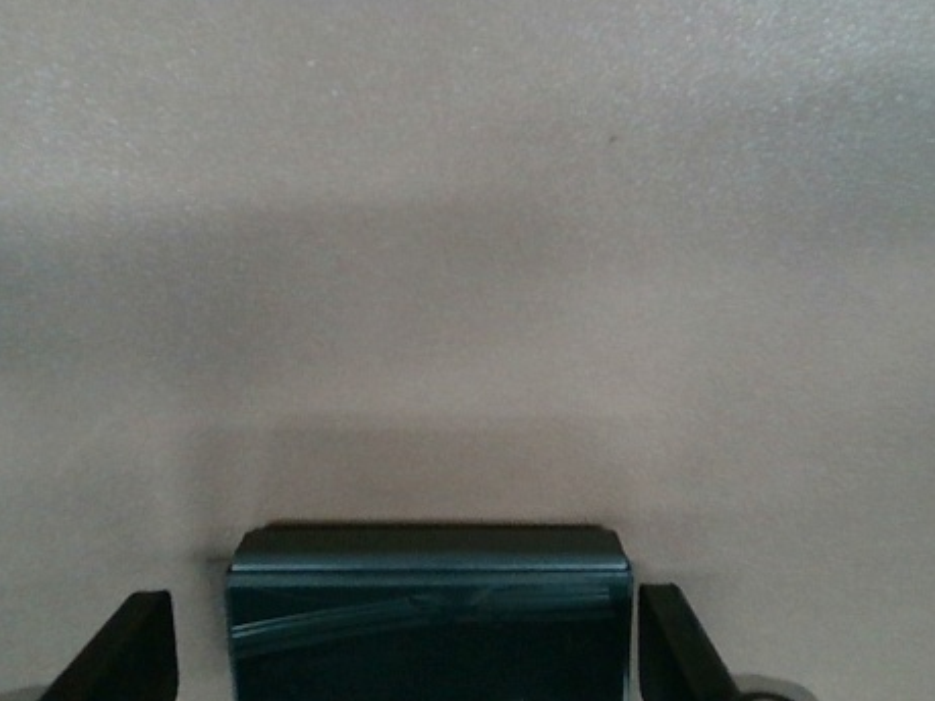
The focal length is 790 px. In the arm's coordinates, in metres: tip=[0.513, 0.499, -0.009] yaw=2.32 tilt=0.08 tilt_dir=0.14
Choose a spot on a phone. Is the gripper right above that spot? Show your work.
Phone: at (430, 659)
Spot straight below the gripper: (407, 602)
Error right in the picture: about 0.007 m
Error up in the picture: about 0.004 m
Picture right, in the arm's axes = (cos(yaw), sin(yaw)) = (cos(2.32), sin(2.32)) = (-0.681, 0.732)
Picture up, in the arm's axes = (-sin(yaw), cos(yaw)) = (-0.732, -0.681)
Move = error right * picture right + error up * picture up = 0.007 * (-0.681, 0.732) + 0.004 * (-0.732, -0.681) = (-0.008, 0.002) m
New position = tip + move = (0.513, 0.499) + (-0.008, 0.002) = (0.505, 0.501) m
Length of the move = sqrt((-0.008)^2 + 0.002^2) = 0.008 m
Lined up (within 0.02 m)? 0.008 < 0.02, so yes
